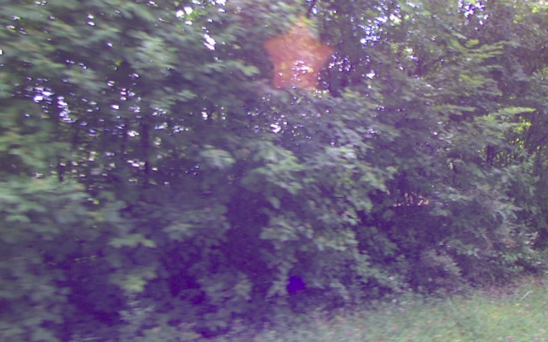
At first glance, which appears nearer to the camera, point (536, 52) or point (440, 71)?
point (440, 71)

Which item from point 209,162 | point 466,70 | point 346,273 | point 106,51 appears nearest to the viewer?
point 106,51

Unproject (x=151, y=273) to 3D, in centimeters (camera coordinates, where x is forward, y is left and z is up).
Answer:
(648, 127, -102)

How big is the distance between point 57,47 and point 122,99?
0.49 meters

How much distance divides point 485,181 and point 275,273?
8.61ft

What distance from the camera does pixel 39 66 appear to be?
3.52 metres

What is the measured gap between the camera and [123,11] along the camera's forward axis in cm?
395

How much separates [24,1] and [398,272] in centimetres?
465

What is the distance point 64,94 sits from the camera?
3803mm

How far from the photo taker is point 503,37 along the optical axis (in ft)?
21.3

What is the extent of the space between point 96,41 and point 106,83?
369 mm

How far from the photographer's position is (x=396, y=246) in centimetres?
716

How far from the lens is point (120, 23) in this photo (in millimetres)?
4115

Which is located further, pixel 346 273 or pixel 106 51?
pixel 346 273

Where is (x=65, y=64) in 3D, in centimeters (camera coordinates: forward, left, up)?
(405, 134, 66)

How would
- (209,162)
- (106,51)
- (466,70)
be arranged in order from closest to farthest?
(106,51) < (209,162) < (466,70)

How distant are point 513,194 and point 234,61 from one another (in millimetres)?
5322

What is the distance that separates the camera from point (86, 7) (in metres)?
3.76

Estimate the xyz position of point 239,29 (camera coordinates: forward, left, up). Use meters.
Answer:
(4.18, 0.23, 0.90)

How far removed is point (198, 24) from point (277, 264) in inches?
101

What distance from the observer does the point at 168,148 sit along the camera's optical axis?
4.73m

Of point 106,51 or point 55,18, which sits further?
point 106,51

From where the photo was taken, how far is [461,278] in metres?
7.15
